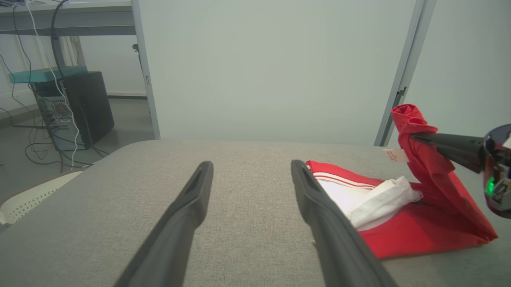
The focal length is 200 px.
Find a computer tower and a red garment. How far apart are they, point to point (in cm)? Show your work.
Computer tower: pixel (82, 87), depth ≈ 118.9 cm
Red garment: pixel (440, 224), depth ≈ 26.3 cm
Gap across the image ≈ 143.3 cm
Depth gap = 118.9 - 26.3 = 92.6 cm
Total distance = √(gap across the image² + depth gap²) = √(143.3² + 92.6²) = 170.6 cm
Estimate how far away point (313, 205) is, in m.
0.077
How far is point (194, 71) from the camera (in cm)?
76.6
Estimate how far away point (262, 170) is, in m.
0.401
